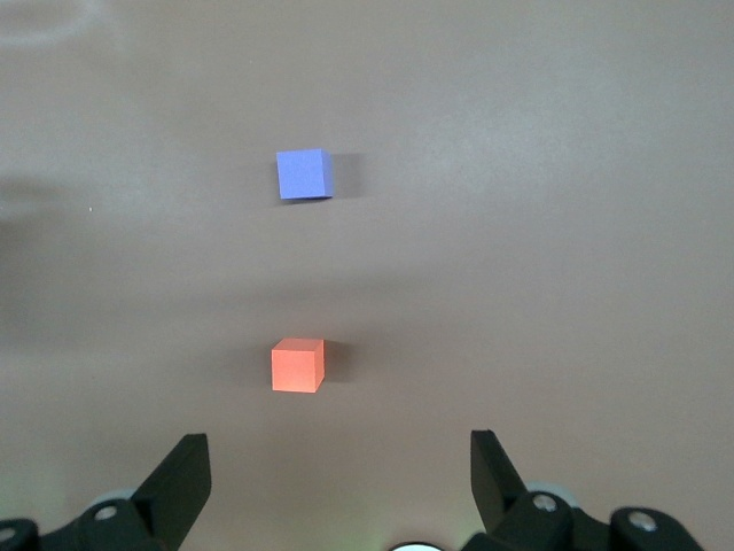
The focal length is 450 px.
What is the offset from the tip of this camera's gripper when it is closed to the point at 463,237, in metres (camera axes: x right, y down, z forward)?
(0.142, -0.116, 0.458)

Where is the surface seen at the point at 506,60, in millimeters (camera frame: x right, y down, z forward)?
(179, -285, 578)

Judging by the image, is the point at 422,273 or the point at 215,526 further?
the point at 215,526

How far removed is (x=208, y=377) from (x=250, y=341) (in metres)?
0.096

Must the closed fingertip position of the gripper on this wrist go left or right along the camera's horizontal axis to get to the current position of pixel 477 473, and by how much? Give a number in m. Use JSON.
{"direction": "right", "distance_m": 0.049}

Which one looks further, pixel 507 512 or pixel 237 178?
pixel 237 178

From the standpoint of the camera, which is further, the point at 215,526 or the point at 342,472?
the point at 215,526

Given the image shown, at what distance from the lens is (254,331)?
68.1 centimetres

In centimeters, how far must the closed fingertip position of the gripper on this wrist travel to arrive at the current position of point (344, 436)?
56.1

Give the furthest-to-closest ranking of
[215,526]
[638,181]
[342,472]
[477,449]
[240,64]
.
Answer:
[215,526]
[342,472]
[240,64]
[638,181]
[477,449]

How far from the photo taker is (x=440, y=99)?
1.955ft

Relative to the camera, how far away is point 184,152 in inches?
25.57

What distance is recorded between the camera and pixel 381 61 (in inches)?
23.51

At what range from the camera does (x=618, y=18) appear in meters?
0.555

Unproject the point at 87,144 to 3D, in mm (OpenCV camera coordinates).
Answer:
(-427, -201, 665)

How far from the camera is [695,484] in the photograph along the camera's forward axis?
637 mm

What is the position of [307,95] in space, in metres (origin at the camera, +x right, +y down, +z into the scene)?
(-0.086, -0.252, 0.616)

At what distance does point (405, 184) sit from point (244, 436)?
1.542ft

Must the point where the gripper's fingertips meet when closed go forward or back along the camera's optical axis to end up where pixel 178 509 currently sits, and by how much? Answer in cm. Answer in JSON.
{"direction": "back", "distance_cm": 3.7}

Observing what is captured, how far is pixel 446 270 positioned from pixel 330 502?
41.8cm

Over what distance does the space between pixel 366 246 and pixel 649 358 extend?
428 mm

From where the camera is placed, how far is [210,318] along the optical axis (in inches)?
27.04

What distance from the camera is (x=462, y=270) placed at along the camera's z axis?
0.629 metres

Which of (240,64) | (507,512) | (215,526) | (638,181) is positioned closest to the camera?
(507,512)

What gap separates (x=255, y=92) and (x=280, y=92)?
37 millimetres

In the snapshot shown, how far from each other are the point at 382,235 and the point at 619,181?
1.067 feet

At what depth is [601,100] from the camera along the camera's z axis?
0.572 meters
